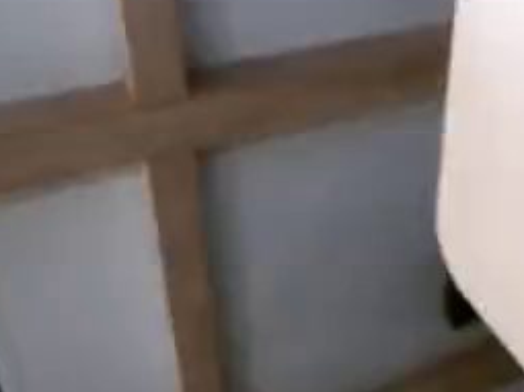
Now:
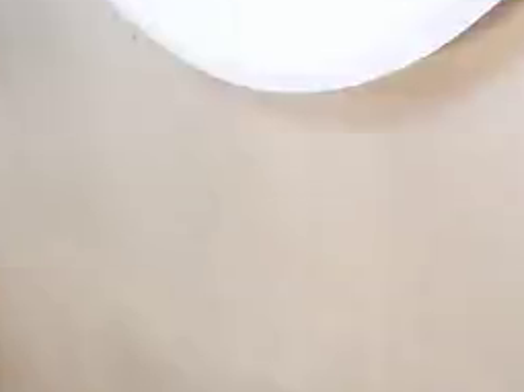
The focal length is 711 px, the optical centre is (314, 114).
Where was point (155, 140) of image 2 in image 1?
out of view
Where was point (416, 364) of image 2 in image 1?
out of view
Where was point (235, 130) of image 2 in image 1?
out of view
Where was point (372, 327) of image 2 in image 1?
out of view
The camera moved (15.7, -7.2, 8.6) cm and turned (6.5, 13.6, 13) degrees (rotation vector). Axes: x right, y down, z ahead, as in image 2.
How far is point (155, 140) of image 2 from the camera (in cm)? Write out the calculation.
Match in image 1: out of view, so can't triangulate
Depth ~ 19.0 cm
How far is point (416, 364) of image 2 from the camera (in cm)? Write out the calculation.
Match in image 1: out of view, so can't triangulate
Depth ~ 15.2 cm
